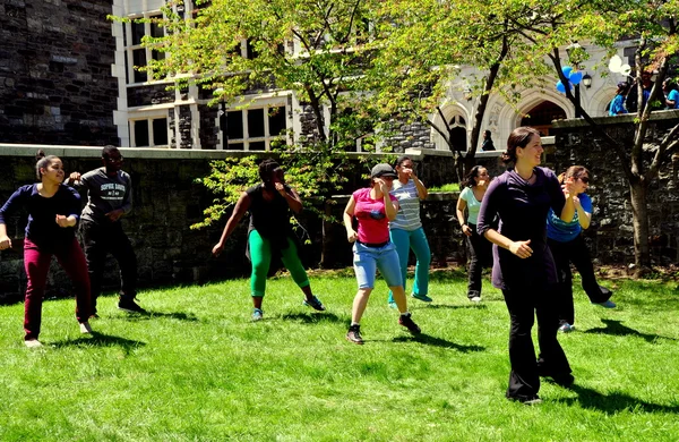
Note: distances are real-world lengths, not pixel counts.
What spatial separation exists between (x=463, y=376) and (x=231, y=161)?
26.7ft

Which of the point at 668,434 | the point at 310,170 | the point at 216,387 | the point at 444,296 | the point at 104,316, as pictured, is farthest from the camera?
the point at 310,170

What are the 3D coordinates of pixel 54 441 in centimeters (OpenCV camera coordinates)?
(-157, 122, 442)

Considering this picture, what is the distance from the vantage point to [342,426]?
15.5 ft

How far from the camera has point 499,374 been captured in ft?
19.6

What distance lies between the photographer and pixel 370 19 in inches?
572

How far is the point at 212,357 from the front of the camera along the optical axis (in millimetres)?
6402

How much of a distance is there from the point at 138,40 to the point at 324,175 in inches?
624

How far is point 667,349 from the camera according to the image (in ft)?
22.9

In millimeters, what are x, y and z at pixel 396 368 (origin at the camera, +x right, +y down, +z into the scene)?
(439, 1133, 6129)

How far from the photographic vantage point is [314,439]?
4488 mm

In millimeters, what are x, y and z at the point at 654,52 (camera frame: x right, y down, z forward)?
(4075, -2173, 10328)

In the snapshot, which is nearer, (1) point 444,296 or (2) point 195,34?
(1) point 444,296

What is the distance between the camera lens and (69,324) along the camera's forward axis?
7949 mm

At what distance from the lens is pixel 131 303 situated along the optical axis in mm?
8867

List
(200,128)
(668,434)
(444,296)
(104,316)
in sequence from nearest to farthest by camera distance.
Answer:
(668,434), (104,316), (444,296), (200,128)

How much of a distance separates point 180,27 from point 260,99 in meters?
9.85

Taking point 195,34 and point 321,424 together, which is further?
point 195,34

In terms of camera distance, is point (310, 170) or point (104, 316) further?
point (310, 170)

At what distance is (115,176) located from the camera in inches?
342

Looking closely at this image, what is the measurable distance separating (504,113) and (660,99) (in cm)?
731

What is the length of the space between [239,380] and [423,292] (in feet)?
13.6

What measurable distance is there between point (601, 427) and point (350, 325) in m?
3.22
